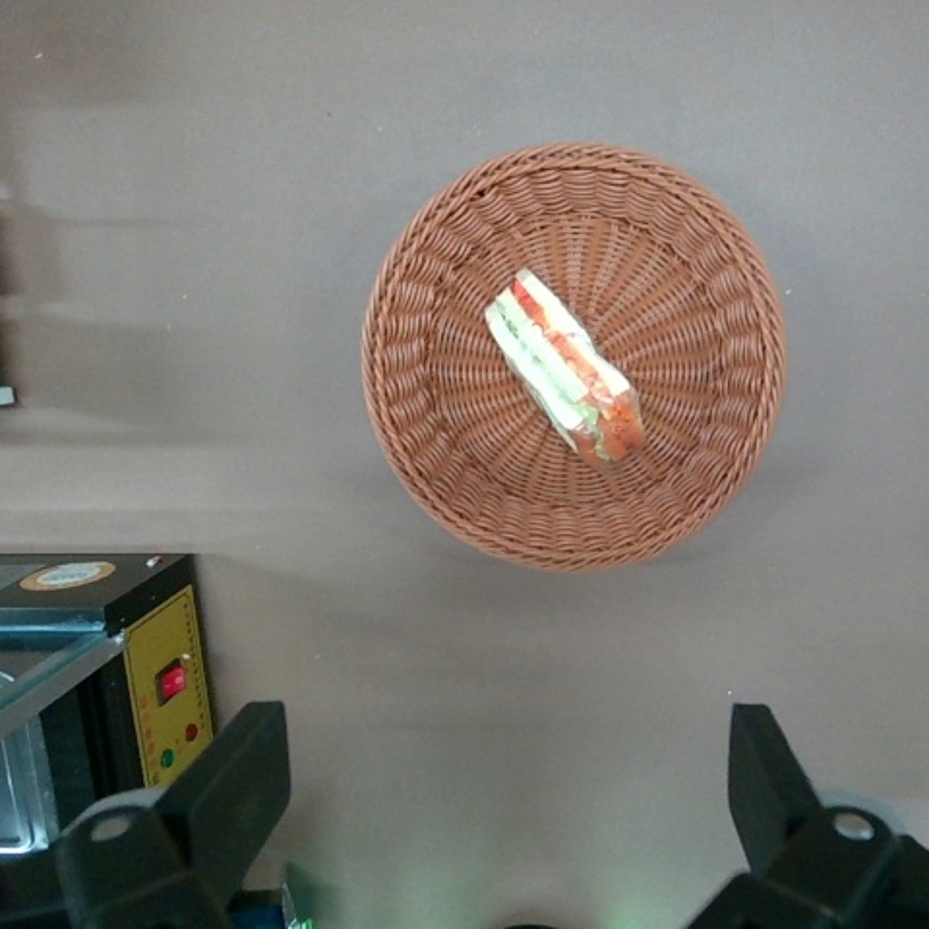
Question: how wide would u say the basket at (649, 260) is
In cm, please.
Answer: 29.2 centimetres

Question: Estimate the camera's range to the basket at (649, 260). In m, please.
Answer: Somewhere near 0.546 metres.

